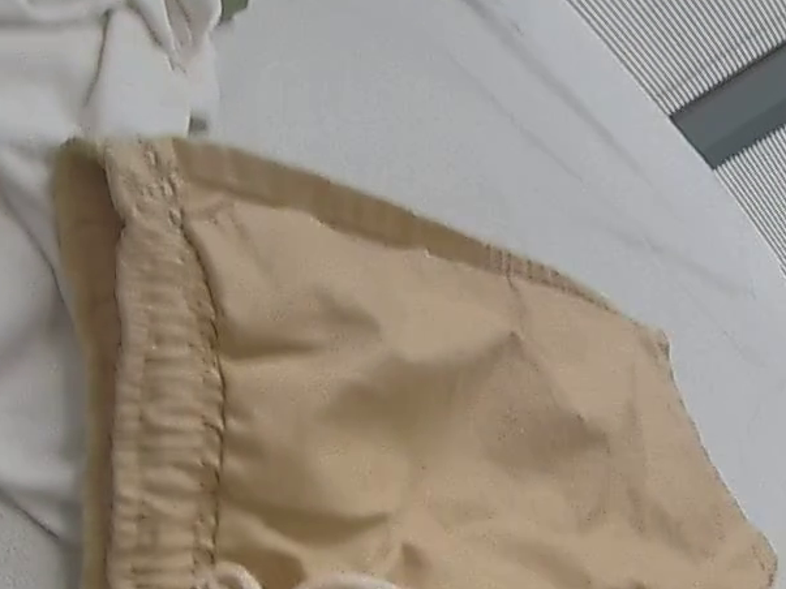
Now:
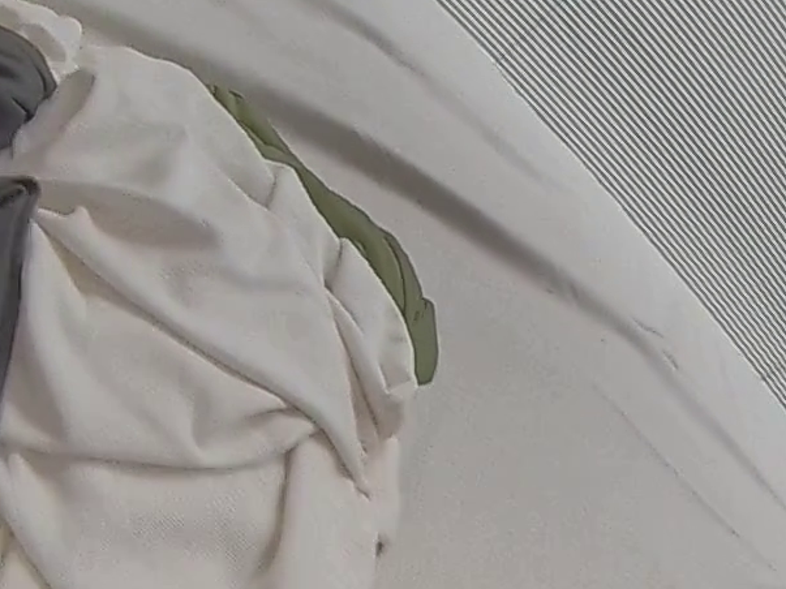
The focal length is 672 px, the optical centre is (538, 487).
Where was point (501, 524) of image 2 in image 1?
[321, 123]
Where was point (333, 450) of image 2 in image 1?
[143, 19]
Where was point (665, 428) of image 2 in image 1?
[502, 77]
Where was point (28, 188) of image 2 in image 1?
out of view
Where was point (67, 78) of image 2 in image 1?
out of view
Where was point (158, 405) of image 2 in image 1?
out of view
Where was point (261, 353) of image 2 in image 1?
out of view
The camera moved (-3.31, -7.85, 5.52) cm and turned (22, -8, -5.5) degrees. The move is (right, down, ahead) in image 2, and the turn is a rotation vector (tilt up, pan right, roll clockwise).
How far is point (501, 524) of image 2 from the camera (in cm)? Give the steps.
In image 1: (321, 123)
Lens distortion: too large to triangulate
Depth: about 31.1 cm
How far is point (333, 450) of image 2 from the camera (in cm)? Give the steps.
In image 1: (143, 19)
Lens distortion: too large to triangulate
Depth: about 19.6 cm
